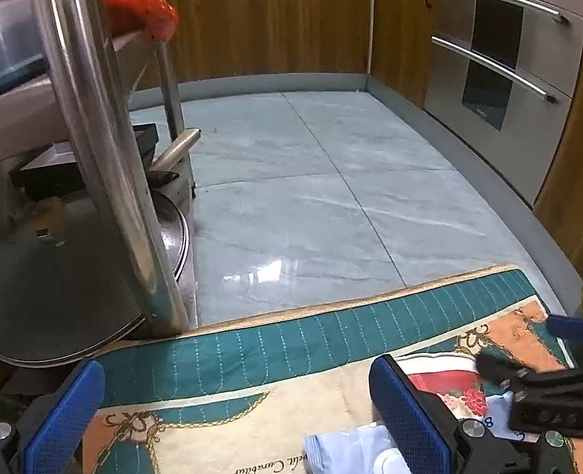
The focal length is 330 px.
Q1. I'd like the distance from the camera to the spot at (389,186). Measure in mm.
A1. approximately 900 mm

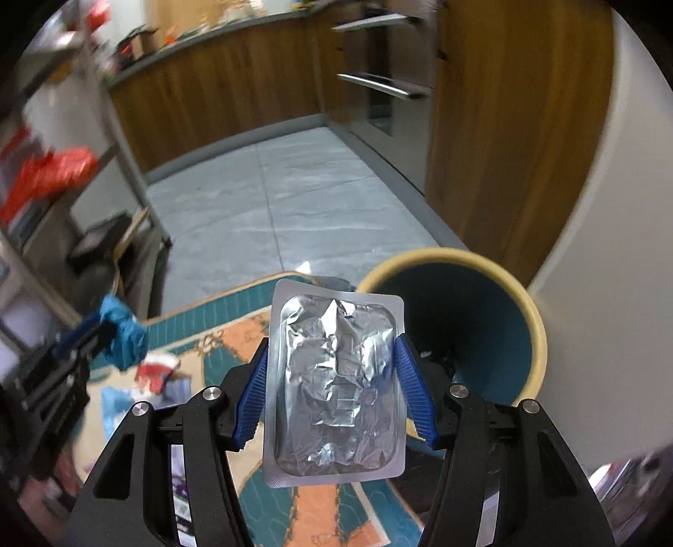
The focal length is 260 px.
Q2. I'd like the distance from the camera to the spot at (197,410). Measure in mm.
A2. approximately 63 mm

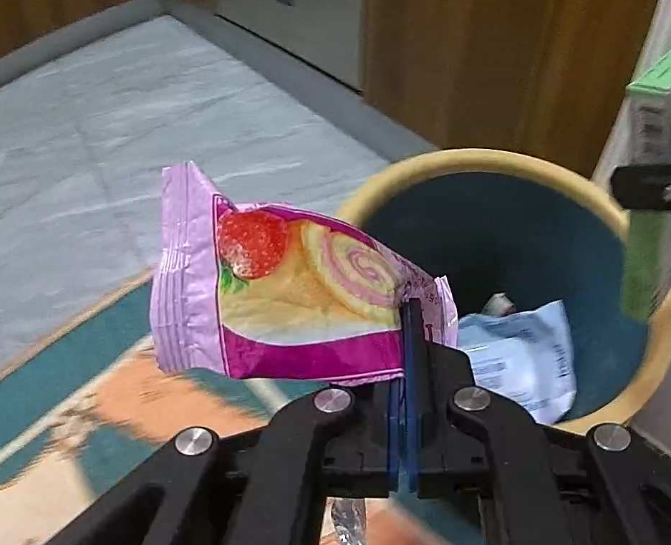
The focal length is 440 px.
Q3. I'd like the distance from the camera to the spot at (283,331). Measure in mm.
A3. approximately 92 mm

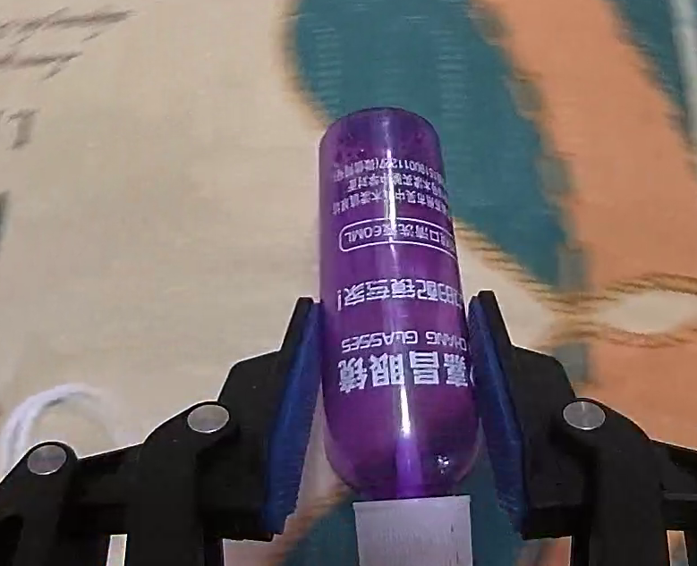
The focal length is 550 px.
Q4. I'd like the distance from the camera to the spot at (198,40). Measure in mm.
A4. approximately 163 mm

